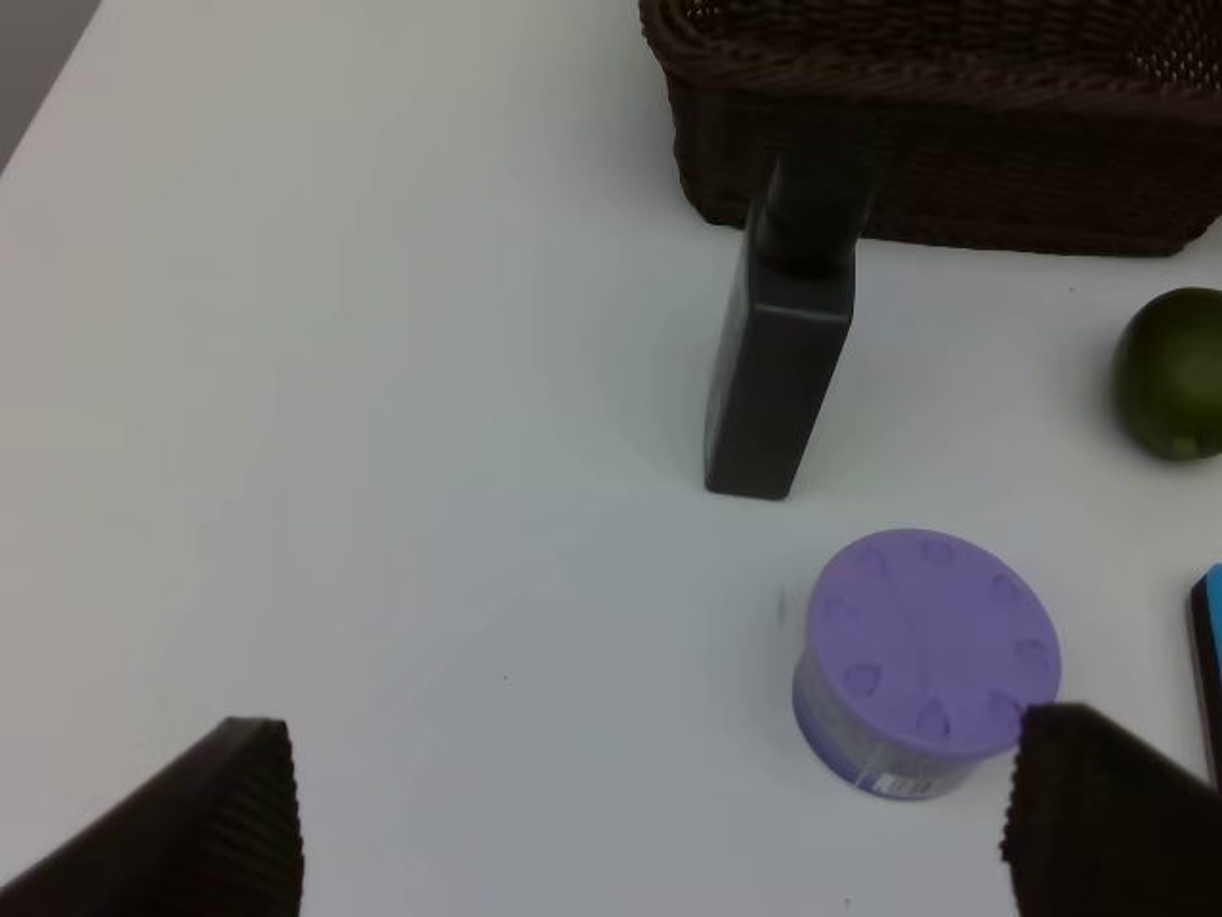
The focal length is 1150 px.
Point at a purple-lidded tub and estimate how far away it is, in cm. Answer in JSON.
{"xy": [930, 660], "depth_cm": 34.6}
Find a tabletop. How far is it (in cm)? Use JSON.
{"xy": [384, 383], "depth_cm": 46.3}
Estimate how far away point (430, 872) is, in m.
0.350
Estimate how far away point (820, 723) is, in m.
0.366
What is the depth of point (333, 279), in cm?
49.5
